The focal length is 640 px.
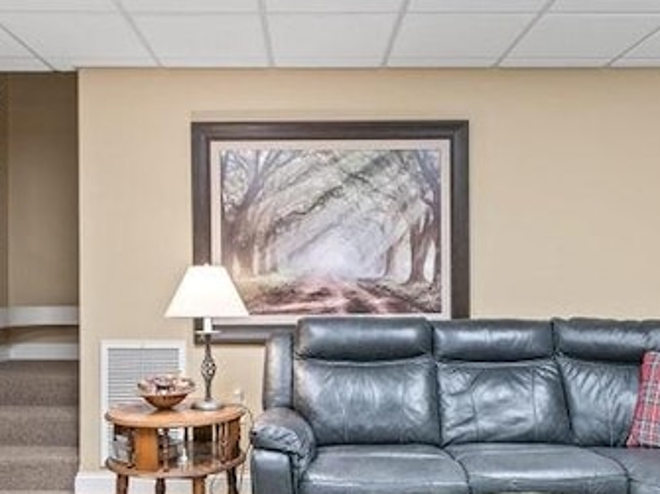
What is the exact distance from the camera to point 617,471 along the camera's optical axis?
8.56 ft

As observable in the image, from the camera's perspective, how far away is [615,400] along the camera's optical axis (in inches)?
124

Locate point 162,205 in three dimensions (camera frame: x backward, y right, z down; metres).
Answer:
(-3.80, -1.00, -0.24)

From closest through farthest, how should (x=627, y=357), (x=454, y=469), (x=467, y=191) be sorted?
(x=454, y=469) < (x=627, y=357) < (x=467, y=191)

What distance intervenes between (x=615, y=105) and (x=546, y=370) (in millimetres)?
1734

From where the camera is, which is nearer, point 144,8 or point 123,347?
point 144,8

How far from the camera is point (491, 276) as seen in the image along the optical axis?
3876 mm

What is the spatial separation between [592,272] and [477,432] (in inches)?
54.4

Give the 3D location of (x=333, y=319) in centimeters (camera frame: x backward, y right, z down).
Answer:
(-328, 2, 38)

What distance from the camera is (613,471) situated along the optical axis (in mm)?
2606

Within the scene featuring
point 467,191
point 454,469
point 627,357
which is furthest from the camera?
point 467,191

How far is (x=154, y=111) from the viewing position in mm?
3822

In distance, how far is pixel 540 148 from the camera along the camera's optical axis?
12.9 feet

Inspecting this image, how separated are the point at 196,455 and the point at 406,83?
2.44 m

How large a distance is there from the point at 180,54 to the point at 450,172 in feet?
5.56

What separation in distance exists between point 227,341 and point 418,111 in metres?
1.80

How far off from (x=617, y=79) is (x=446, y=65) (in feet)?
3.43

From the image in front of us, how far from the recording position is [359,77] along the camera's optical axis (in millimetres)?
3881

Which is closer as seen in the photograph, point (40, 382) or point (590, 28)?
point (590, 28)

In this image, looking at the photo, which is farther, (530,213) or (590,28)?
(530,213)

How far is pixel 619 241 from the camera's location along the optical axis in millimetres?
3888

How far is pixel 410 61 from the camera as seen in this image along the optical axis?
3.74m

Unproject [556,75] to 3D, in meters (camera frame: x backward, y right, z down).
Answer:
(-3.93, 1.36, -1.02)
